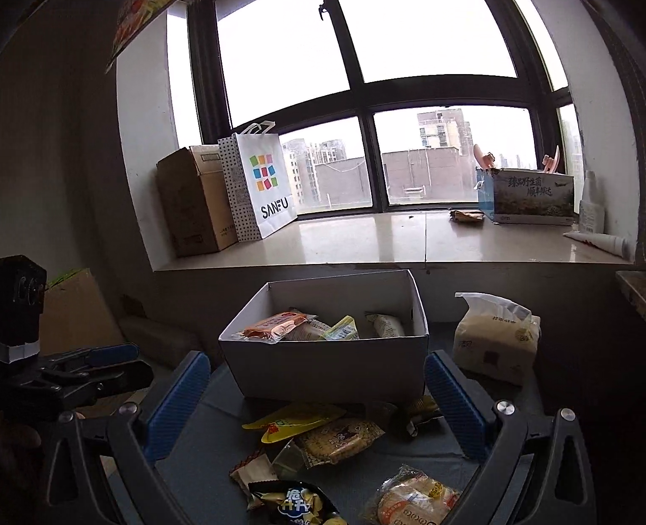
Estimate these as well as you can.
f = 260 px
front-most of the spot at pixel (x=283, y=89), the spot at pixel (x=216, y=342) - the spot at pixel (x=216, y=342)
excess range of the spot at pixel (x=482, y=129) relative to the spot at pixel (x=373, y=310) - 26.9 centimetres
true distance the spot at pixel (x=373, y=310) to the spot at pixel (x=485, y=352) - 23.3 centimetres
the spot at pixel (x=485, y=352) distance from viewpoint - 31.1 centimetres
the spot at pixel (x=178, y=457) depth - 25.7 centimetres
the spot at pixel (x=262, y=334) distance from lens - 34.3 centimetres
